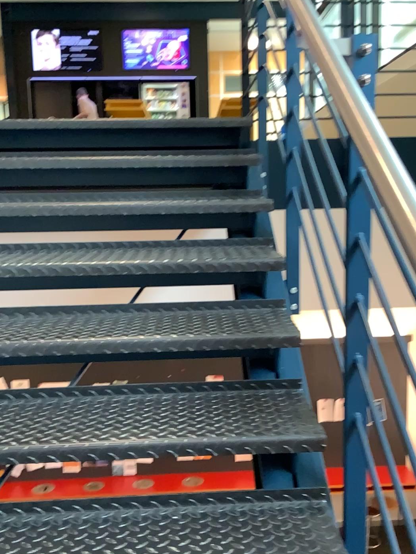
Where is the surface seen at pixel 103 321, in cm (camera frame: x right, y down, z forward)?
(-29, 12, 178)

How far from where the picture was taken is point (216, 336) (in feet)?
5.66

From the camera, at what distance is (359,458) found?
1441 millimetres

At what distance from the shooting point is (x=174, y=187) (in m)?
2.52

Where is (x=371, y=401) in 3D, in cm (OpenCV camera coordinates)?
(36, 28, 140)

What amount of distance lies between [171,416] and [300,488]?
0.35 m

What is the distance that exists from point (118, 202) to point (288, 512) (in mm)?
1293

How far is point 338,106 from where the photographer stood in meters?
0.89

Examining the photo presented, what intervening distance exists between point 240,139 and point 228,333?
124 centimetres

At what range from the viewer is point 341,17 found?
12.4ft

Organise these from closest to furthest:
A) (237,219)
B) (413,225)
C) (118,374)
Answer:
(413,225) < (118,374) < (237,219)

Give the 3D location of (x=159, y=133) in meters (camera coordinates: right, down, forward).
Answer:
(-0.21, -0.62, 2.79)

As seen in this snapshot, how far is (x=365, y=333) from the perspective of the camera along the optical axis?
1400 mm

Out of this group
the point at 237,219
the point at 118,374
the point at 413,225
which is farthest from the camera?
the point at 237,219

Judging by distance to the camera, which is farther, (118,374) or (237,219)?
(237,219)

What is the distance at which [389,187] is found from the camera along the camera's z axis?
727mm

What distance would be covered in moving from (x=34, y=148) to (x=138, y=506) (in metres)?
1.82

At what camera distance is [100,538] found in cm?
131

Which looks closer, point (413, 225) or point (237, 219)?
point (413, 225)

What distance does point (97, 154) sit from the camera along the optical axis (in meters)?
2.75

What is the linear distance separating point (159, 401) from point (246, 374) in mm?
286

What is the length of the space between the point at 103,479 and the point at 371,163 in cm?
102
